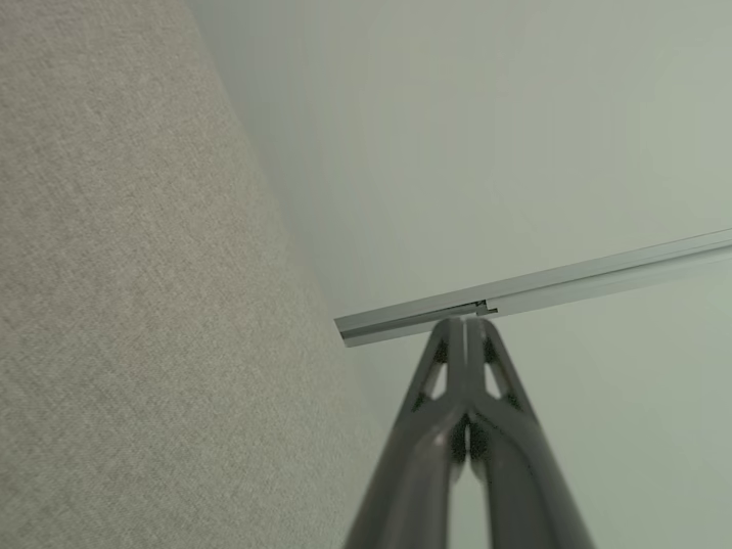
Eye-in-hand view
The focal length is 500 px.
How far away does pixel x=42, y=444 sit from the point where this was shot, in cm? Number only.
18.4
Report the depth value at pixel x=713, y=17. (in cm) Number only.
53.6
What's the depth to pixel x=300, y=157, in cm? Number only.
68.6
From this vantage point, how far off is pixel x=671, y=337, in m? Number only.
0.757
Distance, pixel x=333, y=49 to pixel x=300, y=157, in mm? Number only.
140
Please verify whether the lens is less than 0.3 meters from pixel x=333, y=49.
No
